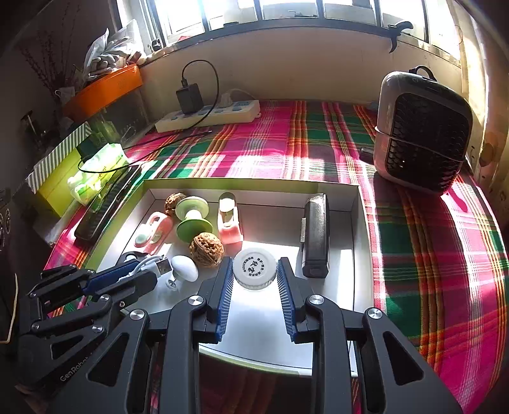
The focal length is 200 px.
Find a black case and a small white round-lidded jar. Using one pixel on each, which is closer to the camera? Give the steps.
Black case: pixel (315, 236), depth: about 13.8 cm
Small white round-lidded jar: pixel (254, 271), depth: about 11.2 cm
Compare the depths: 11.2 < 13.8
Answer: small white round-lidded jar
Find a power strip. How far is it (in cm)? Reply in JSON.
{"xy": [207, 116], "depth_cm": 36.9}
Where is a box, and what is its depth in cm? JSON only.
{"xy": [359, 223], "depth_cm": 14.1}
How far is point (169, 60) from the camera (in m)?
0.388
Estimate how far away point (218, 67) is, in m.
0.393
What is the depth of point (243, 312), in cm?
13.5
